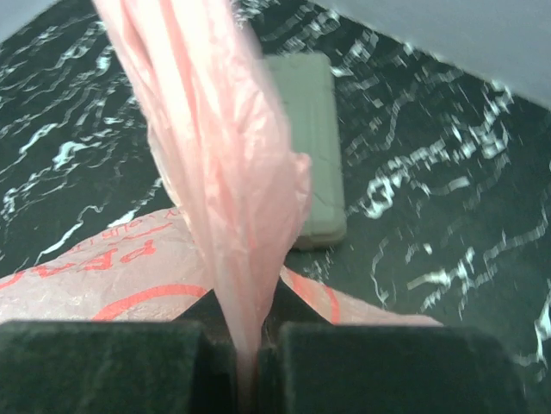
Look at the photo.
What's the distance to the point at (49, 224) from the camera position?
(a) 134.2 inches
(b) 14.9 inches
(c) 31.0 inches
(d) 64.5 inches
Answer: (b)
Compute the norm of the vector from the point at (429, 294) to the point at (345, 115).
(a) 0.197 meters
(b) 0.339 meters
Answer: (a)
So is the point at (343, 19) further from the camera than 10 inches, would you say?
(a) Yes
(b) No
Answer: (a)
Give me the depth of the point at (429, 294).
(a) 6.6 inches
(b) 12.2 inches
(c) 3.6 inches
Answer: (b)
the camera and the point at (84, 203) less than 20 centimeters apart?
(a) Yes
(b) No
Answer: (b)
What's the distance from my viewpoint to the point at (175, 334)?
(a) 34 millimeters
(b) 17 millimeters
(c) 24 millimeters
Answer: (a)
